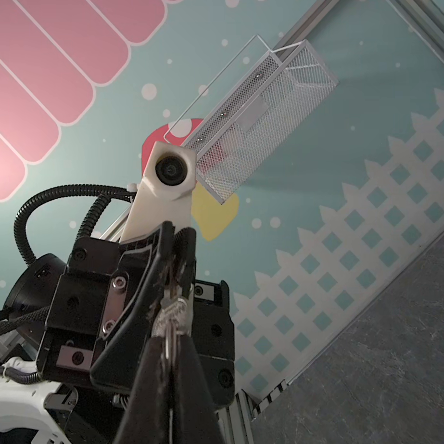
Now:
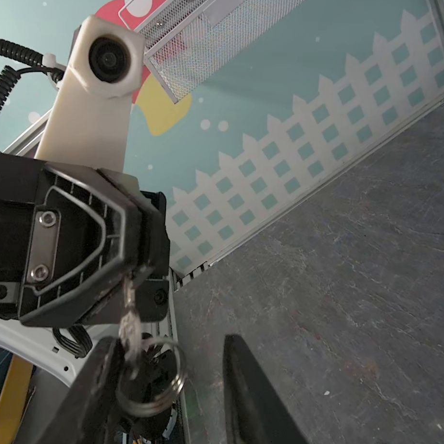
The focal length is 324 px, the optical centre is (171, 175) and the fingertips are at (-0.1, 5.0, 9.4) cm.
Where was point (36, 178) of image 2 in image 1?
[113, 255]
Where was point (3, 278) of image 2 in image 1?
[81, 344]
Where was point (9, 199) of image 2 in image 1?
[92, 270]
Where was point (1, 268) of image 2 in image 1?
[81, 330]
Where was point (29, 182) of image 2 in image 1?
[108, 258]
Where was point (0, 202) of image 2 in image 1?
[86, 274]
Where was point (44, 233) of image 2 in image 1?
[116, 296]
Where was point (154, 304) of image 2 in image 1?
[219, 385]
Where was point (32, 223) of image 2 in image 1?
[108, 292]
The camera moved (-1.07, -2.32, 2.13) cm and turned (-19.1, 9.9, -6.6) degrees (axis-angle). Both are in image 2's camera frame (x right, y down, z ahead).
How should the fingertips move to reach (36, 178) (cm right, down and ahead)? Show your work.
Match in image 1: (113, 255)
Lens distortion: small, but non-square pixels can throw off triangulation
Depth by eye ≈ 14.8 cm
Right of the camera = (x − centre x) × depth / focal length = (36 − 171) × 14.8 / 324 = -6.2 cm
Down from the camera = (y − centre y) × depth / focal length = (178 − 175) × 14.8 / 324 = 0.1 cm
From the fingertips = (right, down, depth) − fingertips = (-6.2, 0.1, 14.8) − (-0.1, 5.0, 9.4) = (-6.1, -4.9, 5.4) cm
Between the fingers? no
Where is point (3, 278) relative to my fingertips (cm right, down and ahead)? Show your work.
Match in image 1: (81, 344)
Lens distortion: small, but non-square pixels can throw off triangulation
Depth by eye ≈ 14.9 cm
Right of the camera ≈ -7.8 cm
Down from the camera ≈ 4.5 cm
From the fingertips = (right, down, depth) − fingertips = (-7.8, 4.5, 14.9) − (-0.1, 5.0, 9.4) = (-7.7, -0.5, 5.5) cm
Between the fingers? no
